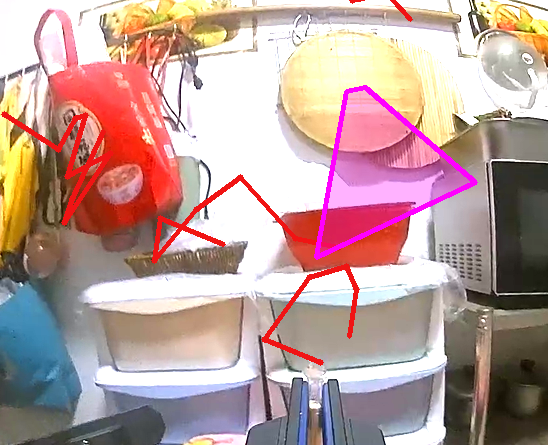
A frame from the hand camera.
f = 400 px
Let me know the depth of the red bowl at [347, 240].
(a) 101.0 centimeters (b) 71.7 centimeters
b
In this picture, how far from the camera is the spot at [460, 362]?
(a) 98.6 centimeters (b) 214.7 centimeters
a
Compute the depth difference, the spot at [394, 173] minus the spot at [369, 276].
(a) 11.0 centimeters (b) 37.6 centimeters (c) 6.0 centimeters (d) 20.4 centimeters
b
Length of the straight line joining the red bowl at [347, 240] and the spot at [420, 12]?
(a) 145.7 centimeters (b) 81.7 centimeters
b
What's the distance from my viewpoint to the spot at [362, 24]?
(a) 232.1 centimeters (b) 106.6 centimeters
b
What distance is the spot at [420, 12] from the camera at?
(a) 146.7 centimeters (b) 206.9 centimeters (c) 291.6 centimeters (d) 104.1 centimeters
d
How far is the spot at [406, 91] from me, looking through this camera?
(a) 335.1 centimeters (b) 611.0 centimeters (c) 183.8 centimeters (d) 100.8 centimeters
d
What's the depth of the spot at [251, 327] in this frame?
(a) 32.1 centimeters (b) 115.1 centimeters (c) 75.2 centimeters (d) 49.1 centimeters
c
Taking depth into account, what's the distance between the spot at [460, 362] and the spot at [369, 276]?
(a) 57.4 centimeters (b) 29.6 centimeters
a
